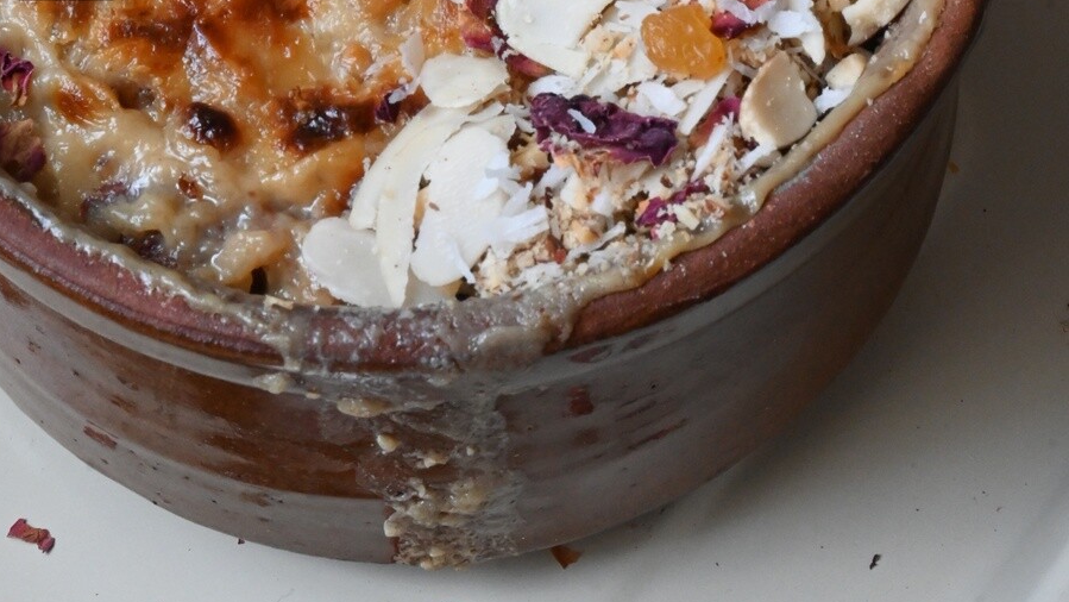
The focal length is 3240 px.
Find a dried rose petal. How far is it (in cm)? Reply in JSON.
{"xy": [604, 129], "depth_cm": 36.3}
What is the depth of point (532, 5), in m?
0.370
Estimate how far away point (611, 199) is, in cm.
36.0
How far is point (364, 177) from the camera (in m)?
0.367
